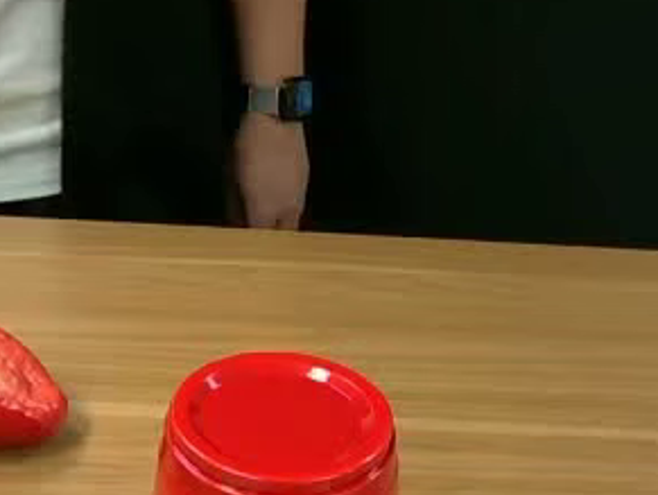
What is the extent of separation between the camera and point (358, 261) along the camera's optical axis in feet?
1.975

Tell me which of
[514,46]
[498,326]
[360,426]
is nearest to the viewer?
[360,426]

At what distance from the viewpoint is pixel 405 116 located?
818mm

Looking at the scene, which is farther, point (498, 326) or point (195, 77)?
point (195, 77)

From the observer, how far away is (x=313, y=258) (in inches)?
23.63

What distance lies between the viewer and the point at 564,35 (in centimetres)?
80.6

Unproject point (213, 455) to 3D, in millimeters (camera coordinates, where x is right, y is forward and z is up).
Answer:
(-29, 219, -52)

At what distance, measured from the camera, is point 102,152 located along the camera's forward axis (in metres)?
0.661

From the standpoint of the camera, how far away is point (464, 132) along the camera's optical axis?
32.64 inches

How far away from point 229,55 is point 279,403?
485 millimetres

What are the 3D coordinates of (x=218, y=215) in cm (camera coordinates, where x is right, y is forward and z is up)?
(-9.0, 70.5, 2.6)

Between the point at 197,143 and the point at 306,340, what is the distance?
23.7 centimetres

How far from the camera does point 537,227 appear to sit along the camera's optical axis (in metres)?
0.871

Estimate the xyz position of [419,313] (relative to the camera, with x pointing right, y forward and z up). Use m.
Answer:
(0.054, 0.539, -0.040)

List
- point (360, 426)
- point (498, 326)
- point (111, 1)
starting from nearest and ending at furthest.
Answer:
1. point (360, 426)
2. point (498, 326)
3. point (111, 1)

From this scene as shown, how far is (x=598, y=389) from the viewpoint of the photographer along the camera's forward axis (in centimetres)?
47.8

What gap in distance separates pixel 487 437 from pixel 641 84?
0.509 meters

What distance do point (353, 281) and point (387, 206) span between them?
288 mm

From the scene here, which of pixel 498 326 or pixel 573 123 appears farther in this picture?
pixel 573 123

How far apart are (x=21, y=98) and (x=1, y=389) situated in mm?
338

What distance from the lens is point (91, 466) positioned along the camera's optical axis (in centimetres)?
38.4

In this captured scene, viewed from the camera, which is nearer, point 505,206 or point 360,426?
point 360,426

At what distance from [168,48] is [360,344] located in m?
0.281
